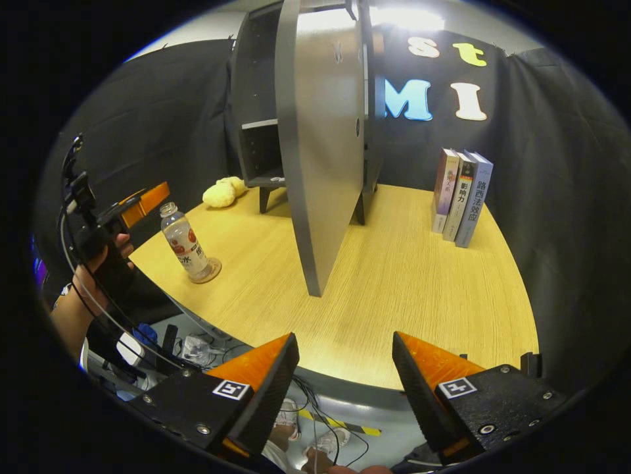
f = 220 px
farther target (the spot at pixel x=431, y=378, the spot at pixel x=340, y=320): The spot at pixel x=340, y=320.
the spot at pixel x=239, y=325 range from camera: 325 mm.
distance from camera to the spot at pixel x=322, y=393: 751 mm.
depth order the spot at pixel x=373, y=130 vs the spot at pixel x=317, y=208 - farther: The spot at pixel x=373, y=130.
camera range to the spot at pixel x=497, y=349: 197 mm.
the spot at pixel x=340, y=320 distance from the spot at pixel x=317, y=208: 230 mm.
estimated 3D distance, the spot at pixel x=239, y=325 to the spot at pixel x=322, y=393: 809 mm.
